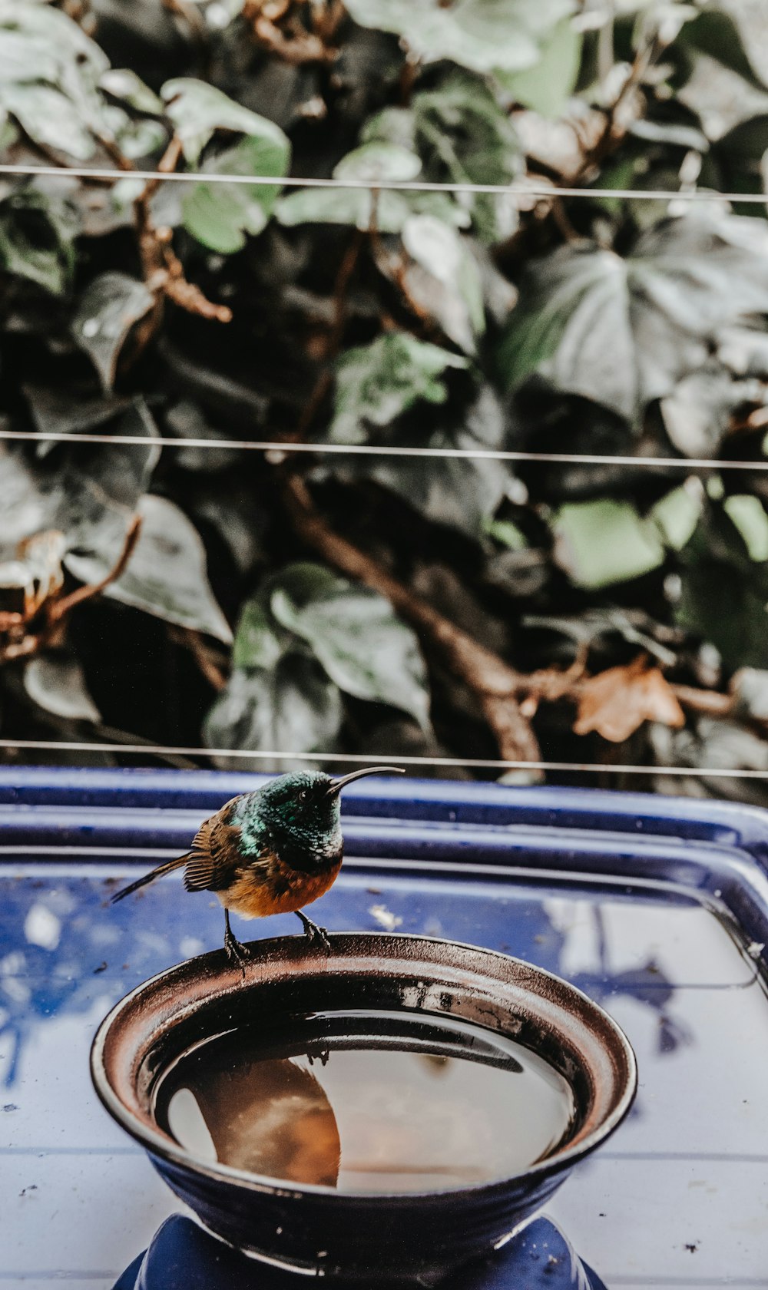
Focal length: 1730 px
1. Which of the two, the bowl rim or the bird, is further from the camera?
the bird
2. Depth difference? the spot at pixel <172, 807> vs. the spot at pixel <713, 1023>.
6.0 inches
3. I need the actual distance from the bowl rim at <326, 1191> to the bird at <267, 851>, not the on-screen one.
5.9 inches
